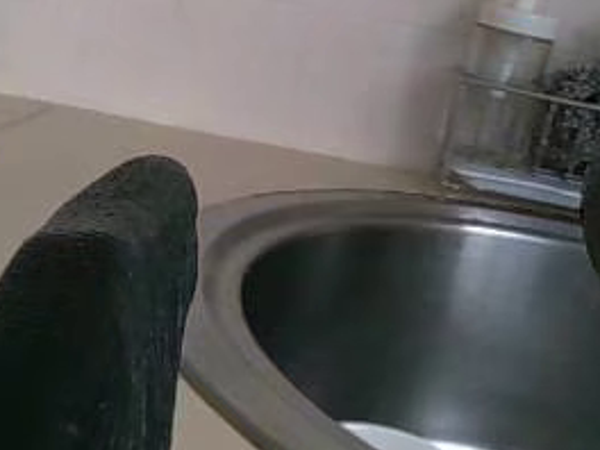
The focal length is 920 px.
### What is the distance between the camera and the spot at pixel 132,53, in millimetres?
about 727 mm

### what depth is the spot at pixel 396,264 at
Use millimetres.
about 600 mm

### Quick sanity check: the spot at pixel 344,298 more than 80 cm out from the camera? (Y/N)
N

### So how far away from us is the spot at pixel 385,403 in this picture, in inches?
about 23.5 in

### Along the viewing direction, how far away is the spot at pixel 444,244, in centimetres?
about 61.6 cm

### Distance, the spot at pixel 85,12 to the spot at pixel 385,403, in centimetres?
about 37.8 cm

